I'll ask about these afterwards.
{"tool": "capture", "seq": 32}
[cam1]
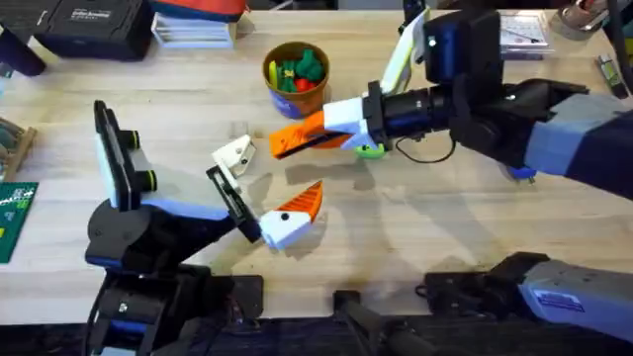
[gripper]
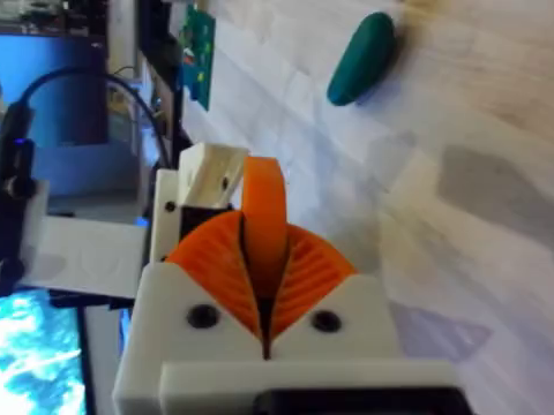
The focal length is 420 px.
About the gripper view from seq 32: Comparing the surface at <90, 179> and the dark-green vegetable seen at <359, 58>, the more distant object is the surface at <90, 179>.
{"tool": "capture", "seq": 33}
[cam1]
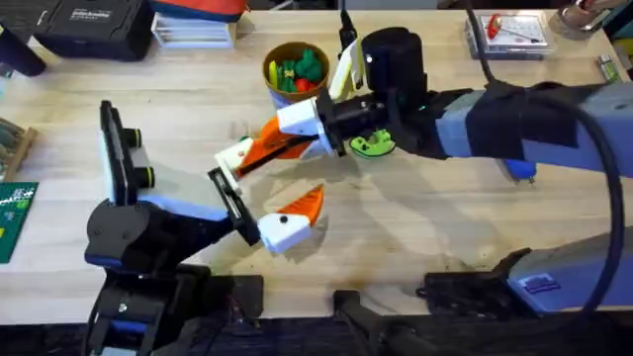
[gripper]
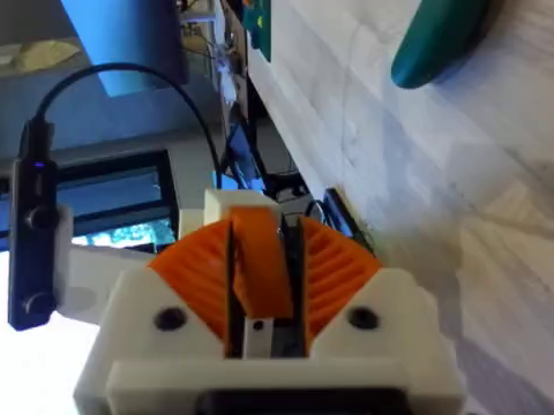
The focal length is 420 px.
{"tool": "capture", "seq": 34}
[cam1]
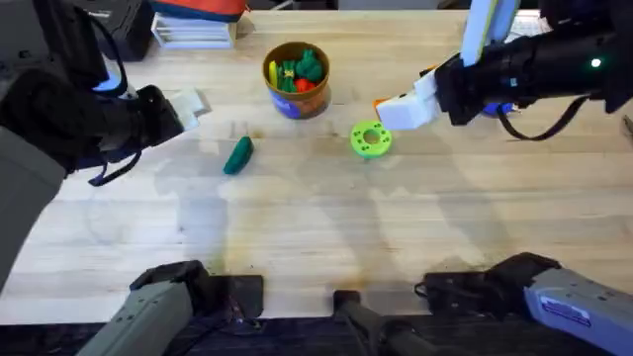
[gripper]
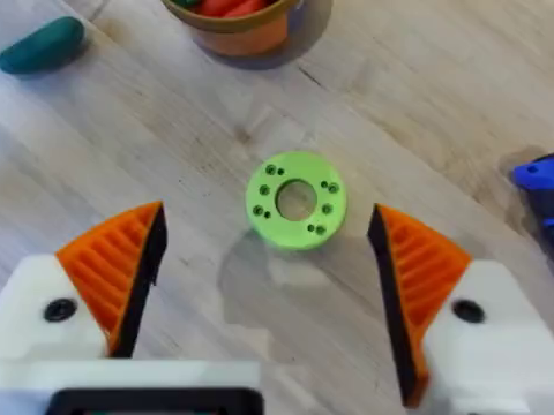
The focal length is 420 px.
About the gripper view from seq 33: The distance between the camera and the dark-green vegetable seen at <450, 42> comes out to 236 mm.
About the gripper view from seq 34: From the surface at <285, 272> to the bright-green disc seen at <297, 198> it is 69 mm.
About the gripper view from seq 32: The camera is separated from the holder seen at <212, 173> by 277 mm.
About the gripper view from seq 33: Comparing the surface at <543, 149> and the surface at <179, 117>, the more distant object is the surface at <179, 117>.
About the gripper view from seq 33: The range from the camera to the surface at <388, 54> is 335 mm.
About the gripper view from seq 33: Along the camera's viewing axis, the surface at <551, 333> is 236 mm out.
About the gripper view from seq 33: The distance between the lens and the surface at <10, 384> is 2276 mm.
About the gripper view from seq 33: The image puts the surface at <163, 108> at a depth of 3726 mm.
